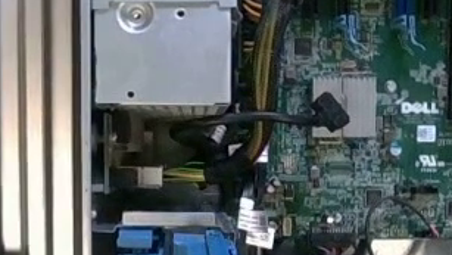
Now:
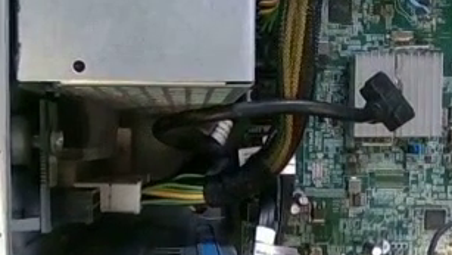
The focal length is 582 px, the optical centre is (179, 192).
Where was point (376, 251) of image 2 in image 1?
[330, 220]
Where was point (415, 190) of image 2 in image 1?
[359, 176]
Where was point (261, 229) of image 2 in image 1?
[243, 199]
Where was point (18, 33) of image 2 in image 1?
[96, 75]
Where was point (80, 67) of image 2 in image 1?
[131, 94]
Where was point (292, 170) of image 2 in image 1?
[265, 159]
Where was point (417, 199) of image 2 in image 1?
[361, 182]
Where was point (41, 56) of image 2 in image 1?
[109, 89]
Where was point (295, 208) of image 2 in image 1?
[270, 188]
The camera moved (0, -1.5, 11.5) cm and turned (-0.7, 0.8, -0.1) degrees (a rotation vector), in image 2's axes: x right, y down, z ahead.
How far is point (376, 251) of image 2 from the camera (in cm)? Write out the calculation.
Same point in image 1: (330, 220)
Lens distortion: small
With the camera's turn undone = (330, 220) rotated by (0.7, -0.8, 0.1) degrees = (321, 213)
Disparity in x = 321 - 376 = -55 px
Pixels from centre = 321 - 179 = 142 px
Depth = (focal length × move right - pixels from centre × move ahead) / disparity = (582 × 0 - 142 × 11.5) / (-55) = (0 - 1633) / (-55) = -1633 / (-55) = 29.7 cm
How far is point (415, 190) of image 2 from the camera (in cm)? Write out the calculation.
Same point in image 1: (359, 176)
Lens distortion: small
With the camera's turn undone = (359, 176) rotated by (0.7, -0.8, 0.1) degrees = (350, 169)
Disparity in x = 350 - 415 = -65 px
Pixels from centre = 350 - 179 = 171 px
Depth = (focal length × move right - pixels from centre × move ahead) / disparity = (582 × 0 - 171 × 11.5) / (-65) = (0 - 1966.5) / (-65) = -1966.5 / (-65) = 30.3 cm
